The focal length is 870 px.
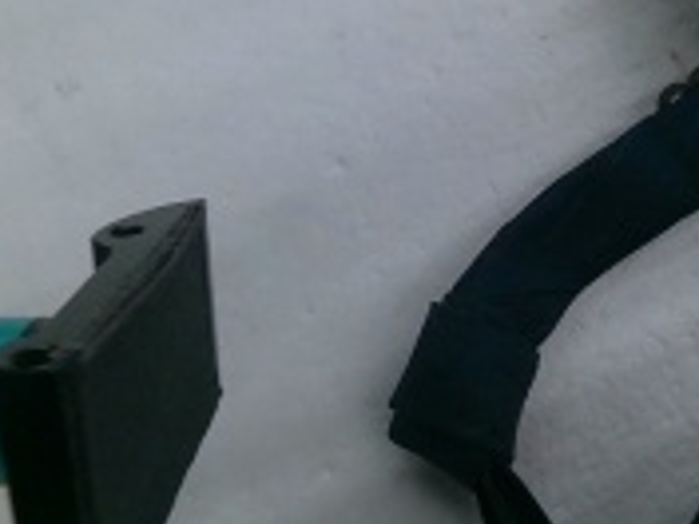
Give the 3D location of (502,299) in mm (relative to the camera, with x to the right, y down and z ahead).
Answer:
(23, 6, 130)

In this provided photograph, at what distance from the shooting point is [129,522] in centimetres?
8.0

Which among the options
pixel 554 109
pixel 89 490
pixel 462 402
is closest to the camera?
pixel 89 490

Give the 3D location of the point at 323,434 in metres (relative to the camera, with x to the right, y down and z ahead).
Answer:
(-0.004, 0.027, 0.139)

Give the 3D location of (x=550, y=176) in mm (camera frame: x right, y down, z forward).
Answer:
(35, -15, 147)

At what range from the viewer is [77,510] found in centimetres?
7.3

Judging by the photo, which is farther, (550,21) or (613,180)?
(550,21)

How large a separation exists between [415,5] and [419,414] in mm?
76

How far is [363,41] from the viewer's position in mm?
156

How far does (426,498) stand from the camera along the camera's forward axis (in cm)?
13.5

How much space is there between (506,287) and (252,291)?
4.3 cm

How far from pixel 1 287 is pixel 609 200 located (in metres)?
0.103

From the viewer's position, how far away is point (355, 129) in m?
0.152

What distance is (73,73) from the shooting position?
0.160m

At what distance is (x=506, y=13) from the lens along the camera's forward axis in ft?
0.508

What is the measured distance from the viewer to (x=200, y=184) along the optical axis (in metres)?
0.153

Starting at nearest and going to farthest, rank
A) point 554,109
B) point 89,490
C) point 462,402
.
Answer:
point 89,490 → point 462,402 → point 554,109

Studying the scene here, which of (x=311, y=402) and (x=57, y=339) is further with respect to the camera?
(x=311, y=402)

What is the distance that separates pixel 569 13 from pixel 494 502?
0.087m

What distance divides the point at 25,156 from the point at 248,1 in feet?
0.160

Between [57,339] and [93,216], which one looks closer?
[57,339]

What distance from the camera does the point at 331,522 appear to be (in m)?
0.135
